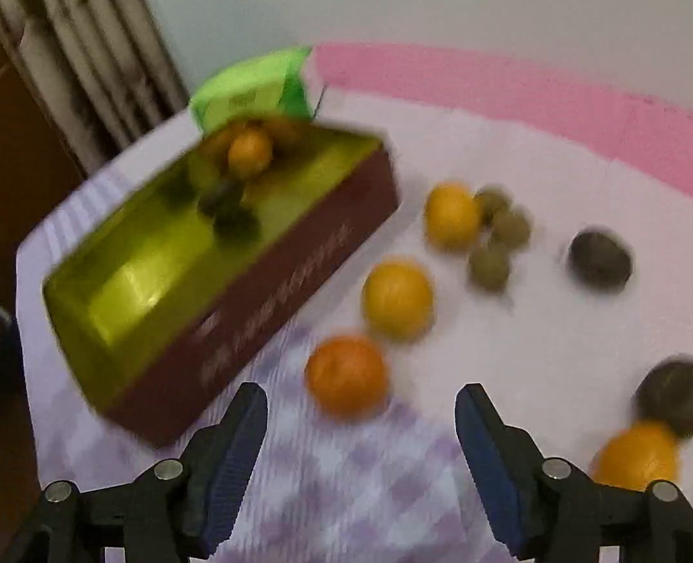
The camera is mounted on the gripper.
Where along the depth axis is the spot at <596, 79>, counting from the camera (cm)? Roughly 32.9 cm from the viewpoint.
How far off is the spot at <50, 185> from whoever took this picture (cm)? Estimated at 103.5 cm.
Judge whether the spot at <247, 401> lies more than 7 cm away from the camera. Yep.
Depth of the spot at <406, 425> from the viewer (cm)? Looks like 17.2 cm.
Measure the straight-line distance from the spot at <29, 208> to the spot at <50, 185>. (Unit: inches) Approximately 4.4 in.
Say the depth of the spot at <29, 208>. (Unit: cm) 102.1 cm from the camera.
